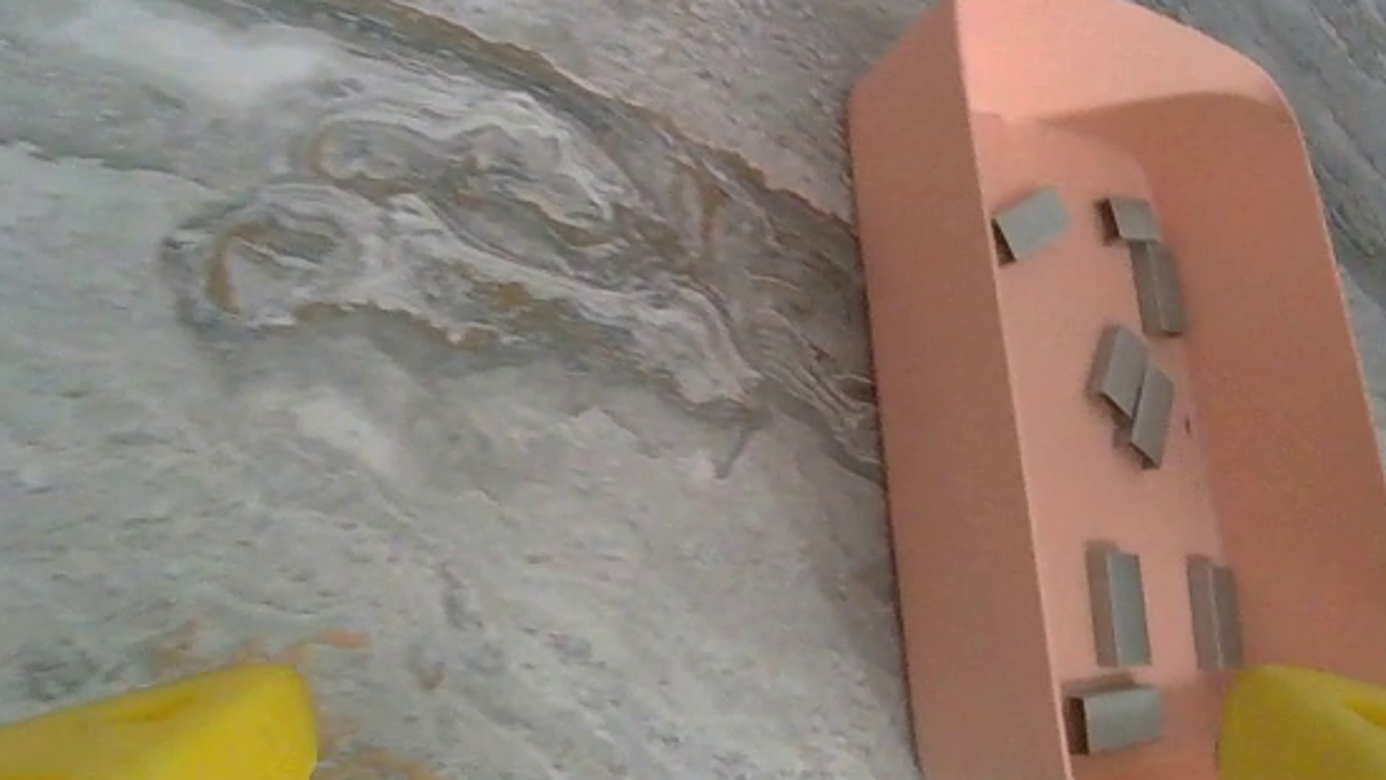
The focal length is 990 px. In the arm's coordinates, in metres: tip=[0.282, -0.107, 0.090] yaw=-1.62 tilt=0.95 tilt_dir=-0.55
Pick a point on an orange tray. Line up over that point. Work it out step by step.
Orange tray: pixel (1037, 84)
Where the gripper would land: (492, 719)
Gap right in the image ≈ 0.123 m
Gap up in the image ≈ 0.152 m
Image right, in the arm's axes = (cos(yaw), sin(yaw)) = (cos(-1.62), sin(-1.62)) = (-0.049, -0.999)
Image up, in the arm's axes = (-sin(yaw), cos(yaw)) = (0.999, -0.049)
Move = gap right × image right + gap up × image up = 0.123 × (-0.049, -0.999) + 0.152 × (0.999, -0.049) = (0.146, -0.130) m
New position = tip + move = (0.282, -0.107) + (0.146, -0.130) = (0.428, -0.237) m
Distance to move = √(0.146² + (-0.130)²) = 0.195 m
Lined up already (within 0.02 m)? 0.195 ≥ 0.02, so no
